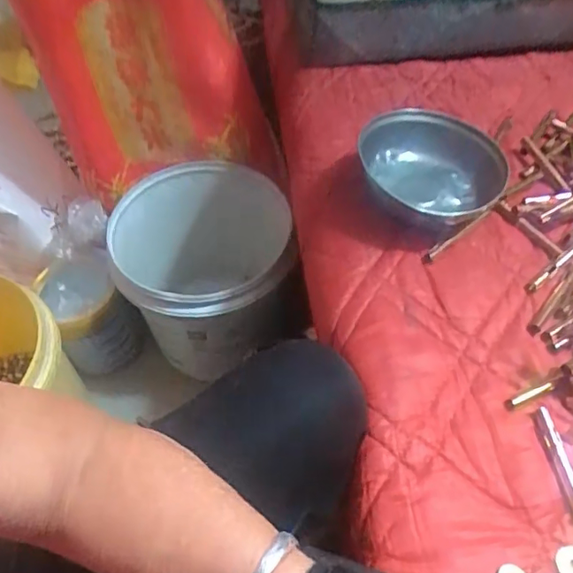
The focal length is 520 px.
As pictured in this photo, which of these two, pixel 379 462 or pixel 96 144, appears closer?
pixel 379 462

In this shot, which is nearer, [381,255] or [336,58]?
[381,255]

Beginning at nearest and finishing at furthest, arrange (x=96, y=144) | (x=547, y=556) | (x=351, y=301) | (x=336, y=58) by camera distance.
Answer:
(x=547, y=556), (x=351, y=301), (x=336, y=58), (x=96, y=144)

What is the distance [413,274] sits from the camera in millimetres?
456

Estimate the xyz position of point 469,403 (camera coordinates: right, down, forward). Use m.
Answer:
(0.138, 0.089, 0.397)

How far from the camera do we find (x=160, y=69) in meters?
0.761

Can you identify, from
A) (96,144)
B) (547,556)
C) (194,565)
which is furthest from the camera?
(96,144)

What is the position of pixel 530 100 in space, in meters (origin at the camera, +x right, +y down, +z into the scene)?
(0.283, -0.216, 0.608)

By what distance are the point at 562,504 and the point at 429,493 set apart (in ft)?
0.296

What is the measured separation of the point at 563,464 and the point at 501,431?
0.145 feet

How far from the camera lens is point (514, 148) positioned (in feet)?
1.824

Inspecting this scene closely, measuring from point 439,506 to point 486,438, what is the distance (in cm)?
6.5

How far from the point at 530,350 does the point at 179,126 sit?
2.047 feet

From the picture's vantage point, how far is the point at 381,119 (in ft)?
1.651

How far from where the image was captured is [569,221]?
1.591ft

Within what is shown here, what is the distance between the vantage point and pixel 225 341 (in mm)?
784

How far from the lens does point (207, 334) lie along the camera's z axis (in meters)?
0.768

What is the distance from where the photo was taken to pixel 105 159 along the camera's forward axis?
0.958 meters

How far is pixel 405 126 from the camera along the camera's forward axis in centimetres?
50.7

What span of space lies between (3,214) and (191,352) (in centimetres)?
39.5

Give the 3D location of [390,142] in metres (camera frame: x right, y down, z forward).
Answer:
(0.101, -0.140, 0.510)

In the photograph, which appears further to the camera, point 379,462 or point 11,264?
point 11,264

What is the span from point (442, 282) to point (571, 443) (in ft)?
0.510
